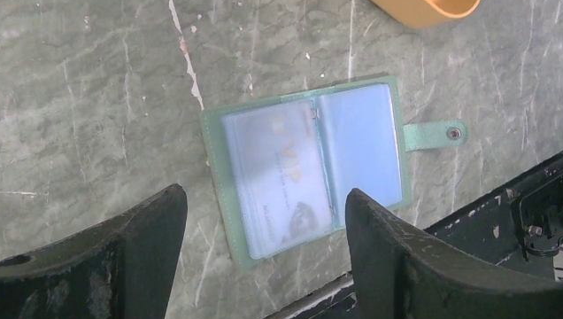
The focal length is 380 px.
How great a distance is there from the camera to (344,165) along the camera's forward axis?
0.900 feet

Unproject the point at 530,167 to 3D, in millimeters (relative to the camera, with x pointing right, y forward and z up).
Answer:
(260, 396, -8)

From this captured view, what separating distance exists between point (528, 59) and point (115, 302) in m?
0.442

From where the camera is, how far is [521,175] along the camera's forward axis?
396 millimetres

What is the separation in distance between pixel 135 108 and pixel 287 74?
102mm

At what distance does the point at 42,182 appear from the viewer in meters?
0.199

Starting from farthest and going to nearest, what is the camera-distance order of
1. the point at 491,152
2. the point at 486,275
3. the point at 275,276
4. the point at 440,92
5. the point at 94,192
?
the point at 491,152 → the point at 440,92 → the point at 275,276 → the point at 94,192 → the point at 486,275

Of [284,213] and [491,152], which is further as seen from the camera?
[491,152]

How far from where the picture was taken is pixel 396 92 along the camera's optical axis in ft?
0.982

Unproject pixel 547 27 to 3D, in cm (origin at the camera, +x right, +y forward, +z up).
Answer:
(28.6, 40.3, 14.1)

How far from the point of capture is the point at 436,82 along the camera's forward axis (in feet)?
1.077

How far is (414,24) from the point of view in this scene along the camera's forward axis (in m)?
0.299

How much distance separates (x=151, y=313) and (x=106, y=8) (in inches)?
6.75

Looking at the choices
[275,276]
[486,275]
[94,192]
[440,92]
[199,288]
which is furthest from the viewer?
[440,92]

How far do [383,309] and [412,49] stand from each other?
0.267 meters

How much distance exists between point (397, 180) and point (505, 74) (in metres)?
0.180

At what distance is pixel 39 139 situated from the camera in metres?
0.197

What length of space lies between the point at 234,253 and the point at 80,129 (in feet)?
0.376

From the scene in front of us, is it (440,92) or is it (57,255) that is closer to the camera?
(57,255)

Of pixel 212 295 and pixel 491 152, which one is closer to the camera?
pixel 212 295

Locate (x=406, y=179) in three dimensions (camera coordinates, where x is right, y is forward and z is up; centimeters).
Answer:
(10.2, 31.2, -1.6)

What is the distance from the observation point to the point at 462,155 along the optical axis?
34.7 cm

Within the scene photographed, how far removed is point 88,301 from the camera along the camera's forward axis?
75 mm
